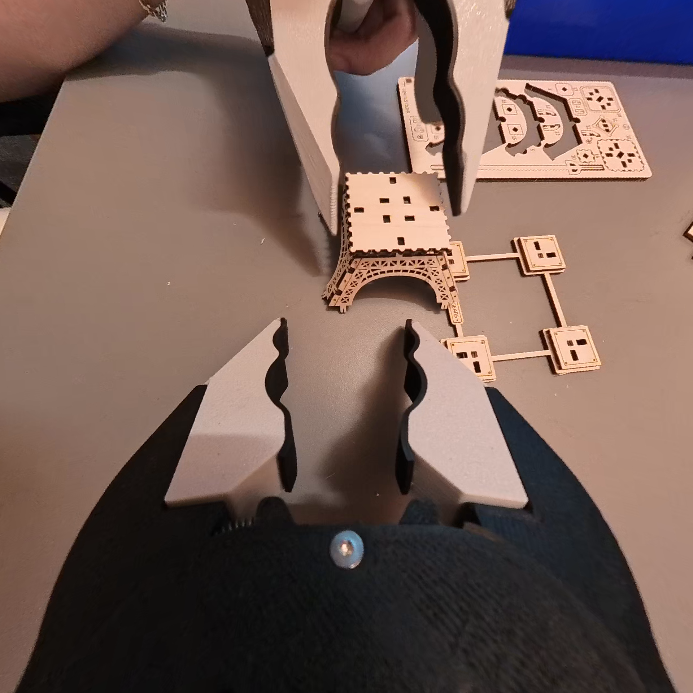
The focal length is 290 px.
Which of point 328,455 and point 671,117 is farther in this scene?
point 671,117

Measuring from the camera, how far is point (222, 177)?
0.178 metres

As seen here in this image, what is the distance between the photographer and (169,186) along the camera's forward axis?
17.4 cm

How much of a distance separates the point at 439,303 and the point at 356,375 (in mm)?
63

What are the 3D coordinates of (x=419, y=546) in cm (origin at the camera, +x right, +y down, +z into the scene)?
(1.3, 3.4, 5.0)

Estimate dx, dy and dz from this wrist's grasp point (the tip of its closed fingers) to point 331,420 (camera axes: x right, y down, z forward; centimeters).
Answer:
(-0.7, 5.1, -1.0)

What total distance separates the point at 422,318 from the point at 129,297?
157 millimetres

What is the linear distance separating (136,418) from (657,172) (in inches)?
14.02

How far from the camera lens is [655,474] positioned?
14.4 cm

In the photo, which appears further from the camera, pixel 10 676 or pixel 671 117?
pixel 671 117

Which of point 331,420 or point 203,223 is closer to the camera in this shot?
point 331,420

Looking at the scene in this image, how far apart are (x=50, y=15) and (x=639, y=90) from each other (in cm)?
39.9

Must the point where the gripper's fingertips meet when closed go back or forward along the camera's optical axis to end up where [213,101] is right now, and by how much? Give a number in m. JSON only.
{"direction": "forward", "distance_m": 0.042}

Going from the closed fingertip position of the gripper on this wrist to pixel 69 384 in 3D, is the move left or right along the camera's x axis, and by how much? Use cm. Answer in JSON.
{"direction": "left", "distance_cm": 13.3}

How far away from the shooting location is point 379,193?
0.458 ft

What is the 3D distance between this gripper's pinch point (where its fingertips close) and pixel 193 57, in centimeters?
22.3

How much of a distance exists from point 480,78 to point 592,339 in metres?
0.136

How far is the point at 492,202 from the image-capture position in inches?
7.32

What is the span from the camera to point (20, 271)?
0.502ft

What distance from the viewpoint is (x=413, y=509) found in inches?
2.30

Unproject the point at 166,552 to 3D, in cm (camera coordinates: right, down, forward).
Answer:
(-3.2, 3.7, 5.2)

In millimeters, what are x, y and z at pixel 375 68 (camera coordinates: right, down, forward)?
(16, -150, 157)

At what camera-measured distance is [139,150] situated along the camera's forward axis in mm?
180

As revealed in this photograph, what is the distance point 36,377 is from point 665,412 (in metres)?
0.318

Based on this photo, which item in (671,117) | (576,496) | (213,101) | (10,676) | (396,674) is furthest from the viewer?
(671,117)

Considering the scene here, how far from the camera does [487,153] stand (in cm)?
19.3

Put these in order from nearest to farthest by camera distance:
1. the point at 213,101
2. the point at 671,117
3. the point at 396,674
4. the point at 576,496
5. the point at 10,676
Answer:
the point at 396,674 → the point at 576,496 → the point at 10,676 → the point at 213,101 → the point at 671,117
